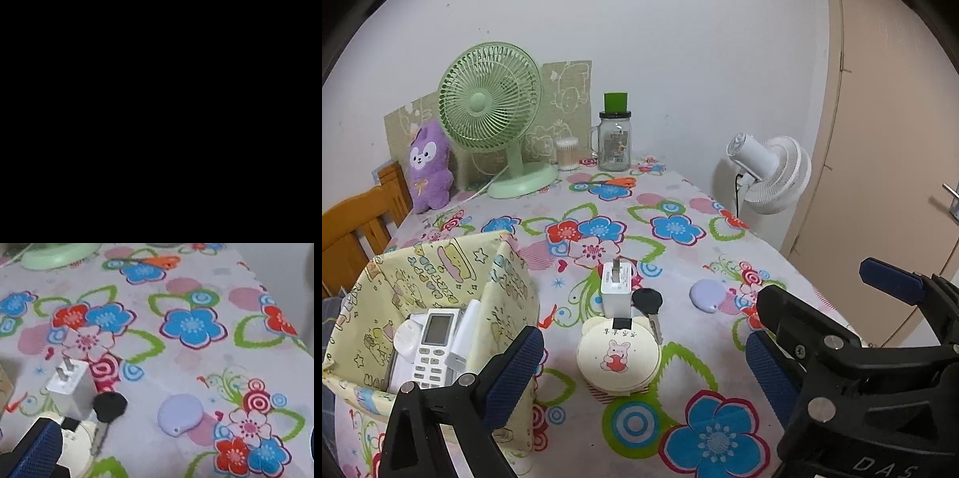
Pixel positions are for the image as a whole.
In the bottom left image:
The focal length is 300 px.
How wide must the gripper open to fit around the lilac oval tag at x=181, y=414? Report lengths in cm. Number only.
4.3
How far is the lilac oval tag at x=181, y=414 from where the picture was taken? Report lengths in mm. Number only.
259
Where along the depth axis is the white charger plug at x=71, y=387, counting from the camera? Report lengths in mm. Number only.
237
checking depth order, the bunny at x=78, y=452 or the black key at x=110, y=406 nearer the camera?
bunny
